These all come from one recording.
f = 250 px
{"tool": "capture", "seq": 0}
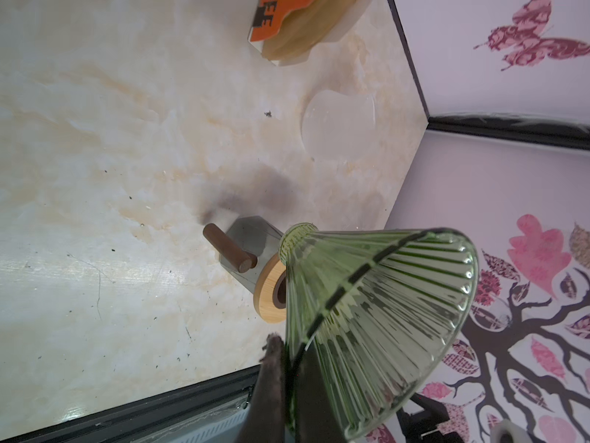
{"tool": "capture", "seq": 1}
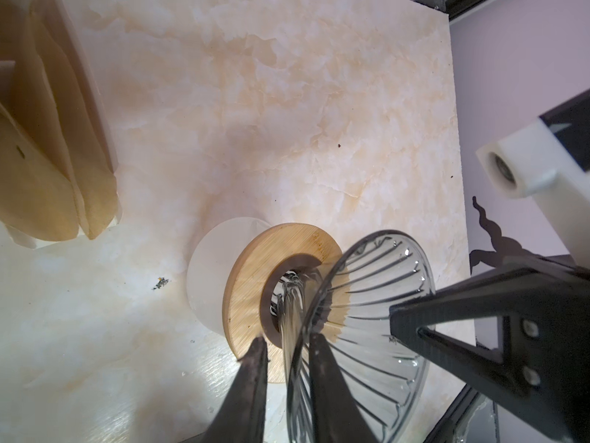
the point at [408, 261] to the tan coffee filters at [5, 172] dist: 20.0 centimeters
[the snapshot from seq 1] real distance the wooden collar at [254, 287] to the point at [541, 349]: 14.3 centimeters
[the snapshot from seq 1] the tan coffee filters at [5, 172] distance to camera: 10.4 centimeters
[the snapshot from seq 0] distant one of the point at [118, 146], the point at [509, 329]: the point at [509, 329]
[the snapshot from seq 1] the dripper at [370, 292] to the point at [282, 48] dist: 25.5 centimeters
